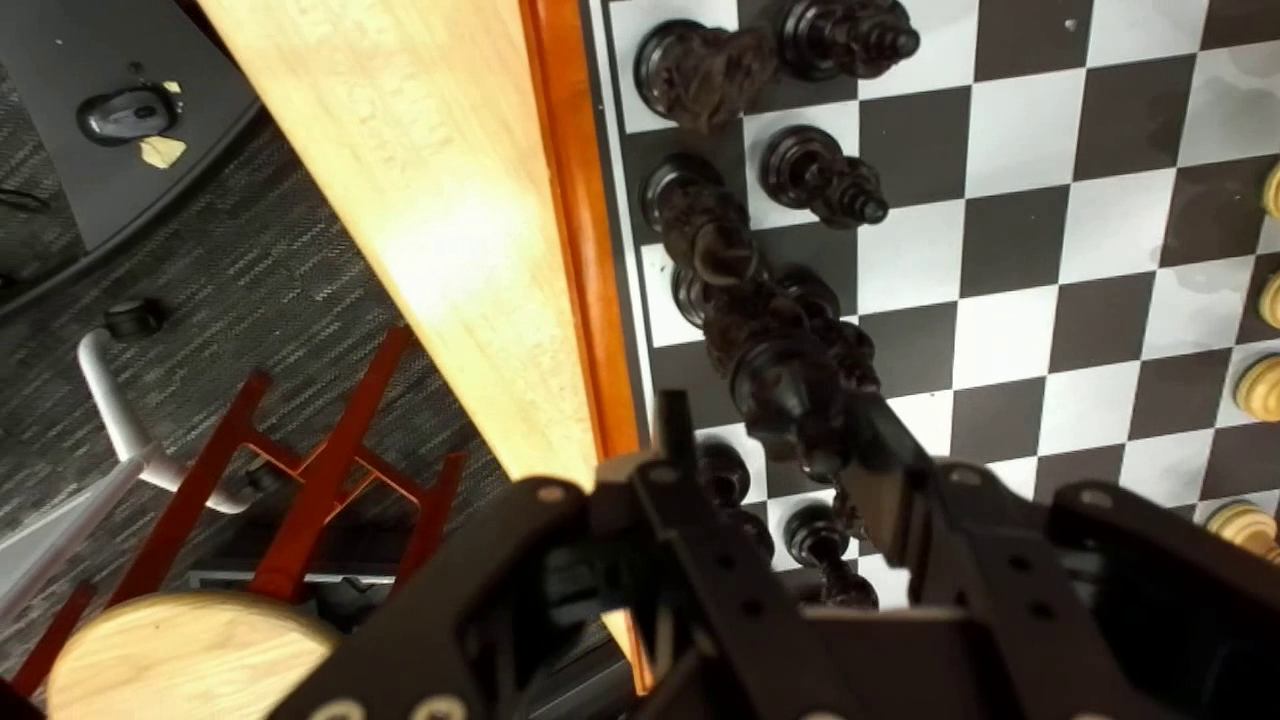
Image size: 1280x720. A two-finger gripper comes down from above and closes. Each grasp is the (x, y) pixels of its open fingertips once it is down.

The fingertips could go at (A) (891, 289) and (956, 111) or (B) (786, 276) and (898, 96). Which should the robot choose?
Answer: B

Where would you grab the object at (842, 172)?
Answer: [[791, 148], [875, 228]]

